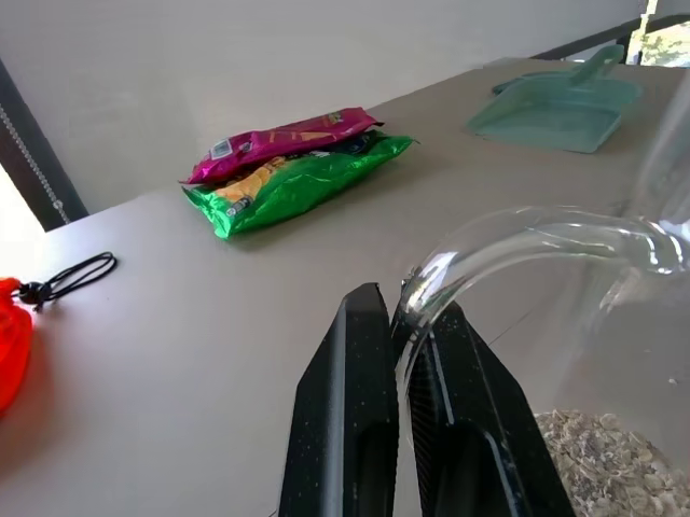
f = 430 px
Question: What's the depth to the point at x=90, y=368? Use m.
Answer: About 0.270 m.

Question: please estimate depth for the point at x=138, y=154
Use m.
Answer: Maybe 0.598 m.

Question: the point at x=175, y=355 vs the point at x=257, y=238, which is further away
Answer: The point at x=257, y=238 is more distant.

Question: What's the depth of the point at x=4, y=421 in this frame? Use m.
Answer: 0.243 m, roughly.

Question: Pick the farther one: the point at x=437, y=301 or the point at x=500, y=121.
Answer: the point at x=500, y=121

Question: Estimate how far the point at x=257, y=238 lies from the point at x=500, y=121 in the physical scene. Use m.
Answer: About 0.312 m, straight-line.

Question: How long would a straight line from the point at x=175, y=355 to the point at x=437, y=301 be? Use m.
Answer: approx 0.231 m

